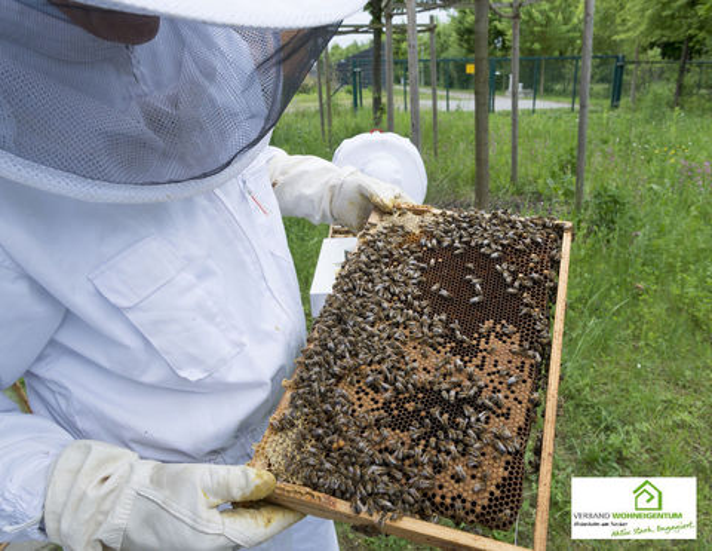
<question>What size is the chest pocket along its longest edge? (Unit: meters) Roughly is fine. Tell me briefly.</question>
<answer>Roughly 0.16m.</answer>
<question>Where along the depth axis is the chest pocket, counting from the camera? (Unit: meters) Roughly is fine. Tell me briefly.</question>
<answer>0.70m from the camera.</answer>
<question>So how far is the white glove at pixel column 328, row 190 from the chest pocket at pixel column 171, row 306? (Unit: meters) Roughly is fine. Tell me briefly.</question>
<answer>0.42m</answer>
